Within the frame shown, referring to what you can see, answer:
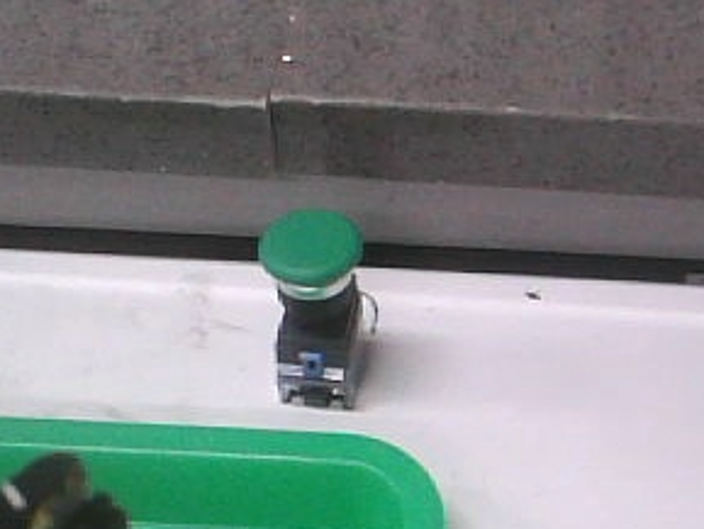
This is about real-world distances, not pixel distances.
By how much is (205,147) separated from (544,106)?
13.7 cm

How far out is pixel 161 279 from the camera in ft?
1.749

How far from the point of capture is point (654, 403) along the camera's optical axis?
18.53 inches

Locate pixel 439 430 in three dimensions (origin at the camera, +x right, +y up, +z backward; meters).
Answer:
(0.034, -0.064, -0.467)

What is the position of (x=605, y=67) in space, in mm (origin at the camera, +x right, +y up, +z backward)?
(103, 80, -478)

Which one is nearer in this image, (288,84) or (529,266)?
(288,84)

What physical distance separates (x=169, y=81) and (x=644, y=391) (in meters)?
0.226

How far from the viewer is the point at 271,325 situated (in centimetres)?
51.2

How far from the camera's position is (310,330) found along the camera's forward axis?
1.492 feet

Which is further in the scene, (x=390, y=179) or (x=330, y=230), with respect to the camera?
(x=390, y=179)

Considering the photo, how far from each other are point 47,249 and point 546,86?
238 millimetres

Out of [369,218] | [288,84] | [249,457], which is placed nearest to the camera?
[249,457]

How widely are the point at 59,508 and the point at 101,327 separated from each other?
0.419m

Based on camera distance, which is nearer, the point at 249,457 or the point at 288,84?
the point at 249,457

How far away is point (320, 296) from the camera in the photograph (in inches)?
17.29

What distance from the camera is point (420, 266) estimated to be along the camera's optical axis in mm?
539

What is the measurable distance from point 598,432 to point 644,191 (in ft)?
0.321

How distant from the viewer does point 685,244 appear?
51.4cm

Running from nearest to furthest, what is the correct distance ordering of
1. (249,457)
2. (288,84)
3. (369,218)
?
(249,457)
(288,84)
(369,218)

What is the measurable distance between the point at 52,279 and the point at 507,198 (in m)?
0.202

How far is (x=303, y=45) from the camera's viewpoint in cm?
49.5

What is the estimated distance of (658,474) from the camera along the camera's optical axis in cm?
44.6

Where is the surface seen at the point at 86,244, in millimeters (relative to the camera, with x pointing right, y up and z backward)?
(-120, 9, -554)
